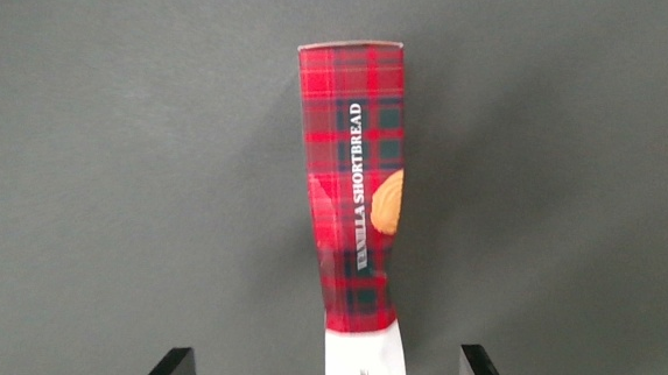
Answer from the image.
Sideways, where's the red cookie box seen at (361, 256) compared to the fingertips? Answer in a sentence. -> The lateral move that lines the hand up with the red cookie box seen at (361, 256) is 14 mm right.
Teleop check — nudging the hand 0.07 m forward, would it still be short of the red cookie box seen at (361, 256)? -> no
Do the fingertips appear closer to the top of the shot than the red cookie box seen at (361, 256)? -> No.
